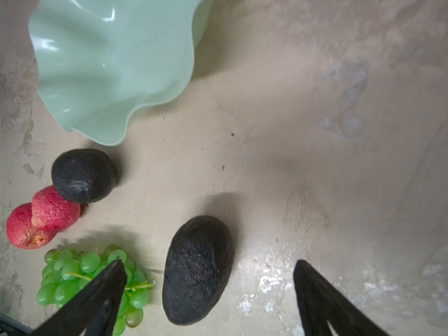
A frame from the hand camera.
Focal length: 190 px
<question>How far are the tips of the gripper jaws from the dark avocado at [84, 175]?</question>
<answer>164 mm.</answer>
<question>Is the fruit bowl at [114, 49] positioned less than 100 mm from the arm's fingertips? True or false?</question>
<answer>False.</answer>
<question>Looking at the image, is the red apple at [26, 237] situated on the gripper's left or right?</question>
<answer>Left.</answer>
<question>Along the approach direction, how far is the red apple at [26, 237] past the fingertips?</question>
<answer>118 mm.</answer>
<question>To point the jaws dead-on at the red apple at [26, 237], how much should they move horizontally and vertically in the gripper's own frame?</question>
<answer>Left 233 mm and down 98 mm.</answer>
